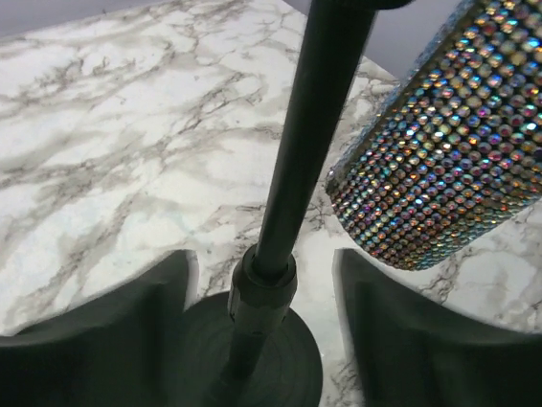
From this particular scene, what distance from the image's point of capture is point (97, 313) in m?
0.086

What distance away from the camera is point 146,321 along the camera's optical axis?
0.330ft

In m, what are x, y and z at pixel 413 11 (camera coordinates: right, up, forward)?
(0.179, 0.241, 0.469)

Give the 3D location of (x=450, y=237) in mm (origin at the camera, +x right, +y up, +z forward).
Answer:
(38, -7, 78)

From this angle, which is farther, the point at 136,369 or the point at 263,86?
the point at 263,86

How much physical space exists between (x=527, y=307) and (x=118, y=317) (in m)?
0.337

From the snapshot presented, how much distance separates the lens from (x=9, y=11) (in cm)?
43.2

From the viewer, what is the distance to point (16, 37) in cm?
43.8

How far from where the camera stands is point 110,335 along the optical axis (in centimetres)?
7.9

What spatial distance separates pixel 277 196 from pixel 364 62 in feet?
1.521

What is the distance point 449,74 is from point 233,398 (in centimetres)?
21.8

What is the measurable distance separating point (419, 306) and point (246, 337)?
0.334 ft

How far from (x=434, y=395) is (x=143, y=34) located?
0.513 meters

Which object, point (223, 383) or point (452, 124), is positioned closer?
point (452, 124)

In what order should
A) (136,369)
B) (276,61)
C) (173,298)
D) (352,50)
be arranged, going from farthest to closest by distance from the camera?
(276,61) → (173,298) → (136,369) → (352,50)

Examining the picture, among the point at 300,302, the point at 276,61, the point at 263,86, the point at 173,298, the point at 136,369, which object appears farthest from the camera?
the point at 276,61

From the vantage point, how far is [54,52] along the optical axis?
0.430 metres

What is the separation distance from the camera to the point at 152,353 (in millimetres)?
105

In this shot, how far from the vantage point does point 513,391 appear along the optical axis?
45 mm

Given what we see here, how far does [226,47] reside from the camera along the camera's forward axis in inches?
18.84

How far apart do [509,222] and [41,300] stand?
0.408m

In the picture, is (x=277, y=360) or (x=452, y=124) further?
(x=277, y=360)

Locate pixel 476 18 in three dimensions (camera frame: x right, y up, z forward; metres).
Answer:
(0.032, 0.029, 0.058)
